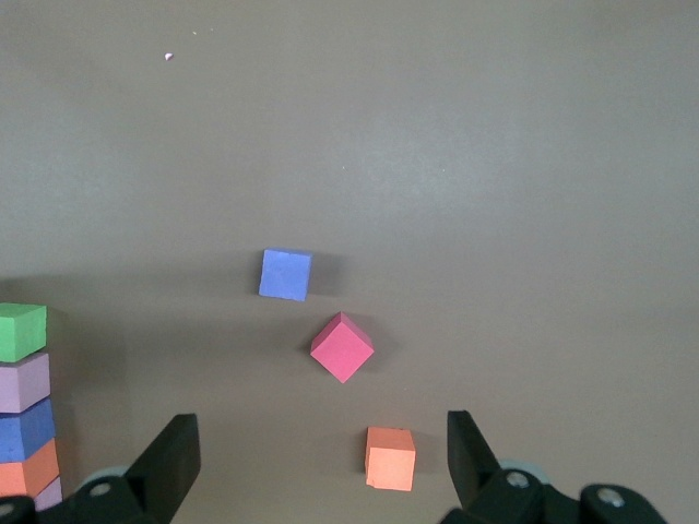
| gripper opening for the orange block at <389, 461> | 0.065m |
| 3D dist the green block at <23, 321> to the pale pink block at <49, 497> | 0.263m |
